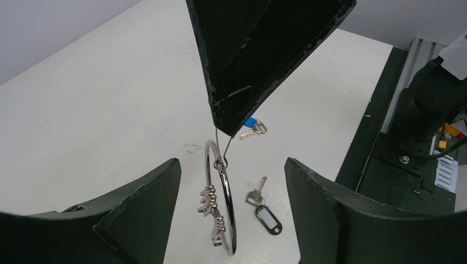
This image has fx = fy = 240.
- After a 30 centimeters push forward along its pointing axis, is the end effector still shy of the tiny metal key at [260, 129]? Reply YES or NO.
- NO
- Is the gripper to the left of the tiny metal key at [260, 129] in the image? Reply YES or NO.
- YES
